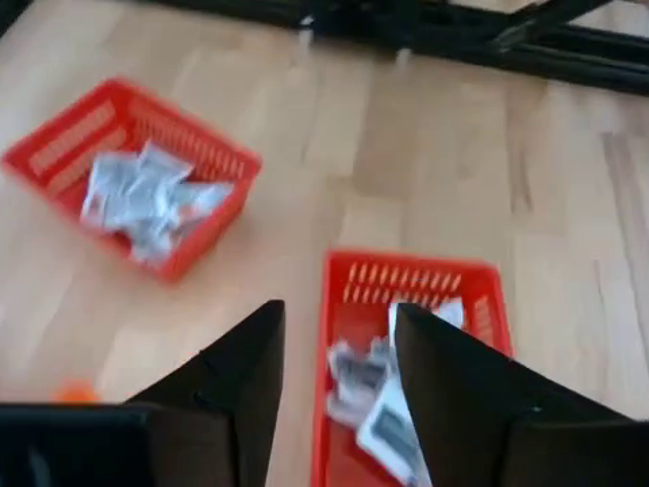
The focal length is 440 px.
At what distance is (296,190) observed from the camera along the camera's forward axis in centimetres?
38.3

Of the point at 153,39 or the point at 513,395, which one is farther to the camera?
the point at 153,39

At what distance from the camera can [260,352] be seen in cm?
7.7

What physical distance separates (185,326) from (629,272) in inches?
14.28

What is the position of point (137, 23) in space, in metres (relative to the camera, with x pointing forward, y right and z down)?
(0.473, -0.209, -0.245)

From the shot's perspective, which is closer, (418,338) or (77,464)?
(77,464)

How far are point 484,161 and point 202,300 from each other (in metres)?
0.291

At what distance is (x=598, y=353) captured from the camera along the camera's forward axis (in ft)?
1.112

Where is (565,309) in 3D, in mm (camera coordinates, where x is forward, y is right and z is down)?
(354, 188, 51)

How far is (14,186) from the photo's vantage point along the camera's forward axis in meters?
0.348

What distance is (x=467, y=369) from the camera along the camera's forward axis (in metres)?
0.073

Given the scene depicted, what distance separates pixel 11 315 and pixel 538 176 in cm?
45.8

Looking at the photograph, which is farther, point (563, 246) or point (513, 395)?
point (563, 246)

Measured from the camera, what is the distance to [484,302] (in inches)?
11.68

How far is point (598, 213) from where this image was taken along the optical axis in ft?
1.349

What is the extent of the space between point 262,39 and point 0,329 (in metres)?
0.382

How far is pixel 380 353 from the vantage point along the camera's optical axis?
314 mm

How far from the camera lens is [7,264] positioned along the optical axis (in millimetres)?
312

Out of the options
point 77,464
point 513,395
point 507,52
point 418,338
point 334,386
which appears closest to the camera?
point 77,464

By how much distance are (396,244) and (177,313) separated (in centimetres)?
18.2

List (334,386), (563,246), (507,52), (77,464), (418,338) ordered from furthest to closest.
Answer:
1. (507,52)
2. (563,246)
3. (334,386)
4. (418,338)
5. (77,464)

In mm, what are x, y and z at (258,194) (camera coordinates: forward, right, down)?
(376, -57, -43)

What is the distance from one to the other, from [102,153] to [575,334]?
1.323ft
